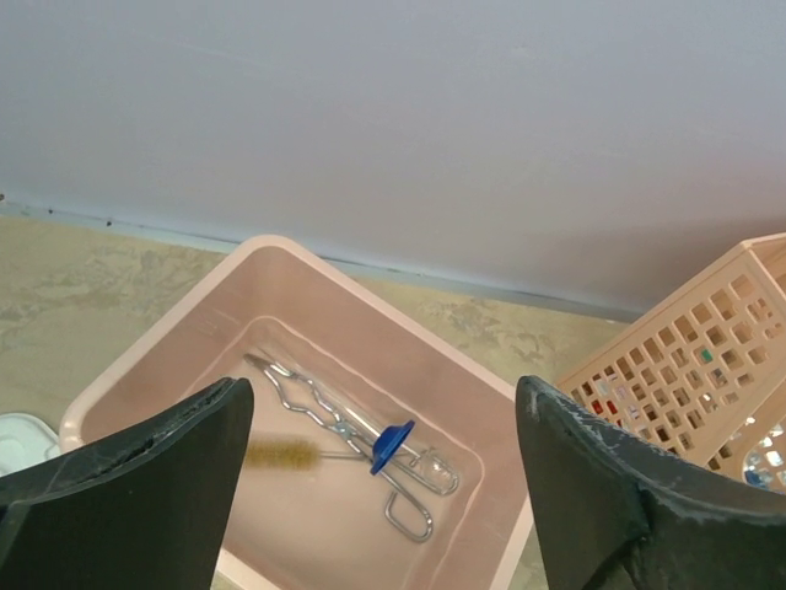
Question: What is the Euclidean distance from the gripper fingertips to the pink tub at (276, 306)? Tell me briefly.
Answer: My estimate: 14 in.

